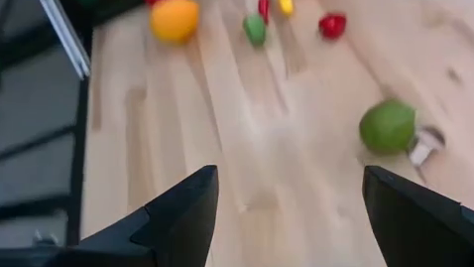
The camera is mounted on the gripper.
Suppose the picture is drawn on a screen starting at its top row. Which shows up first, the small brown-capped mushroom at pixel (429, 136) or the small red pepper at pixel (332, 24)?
the small red pepper
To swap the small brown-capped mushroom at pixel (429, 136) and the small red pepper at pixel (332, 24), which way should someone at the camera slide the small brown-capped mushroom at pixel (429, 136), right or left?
left
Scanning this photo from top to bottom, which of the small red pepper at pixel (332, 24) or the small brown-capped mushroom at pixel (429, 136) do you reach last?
the small brown-capped mushroom
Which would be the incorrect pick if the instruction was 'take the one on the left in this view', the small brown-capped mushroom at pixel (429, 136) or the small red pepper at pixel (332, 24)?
the small brown-capped mushroom
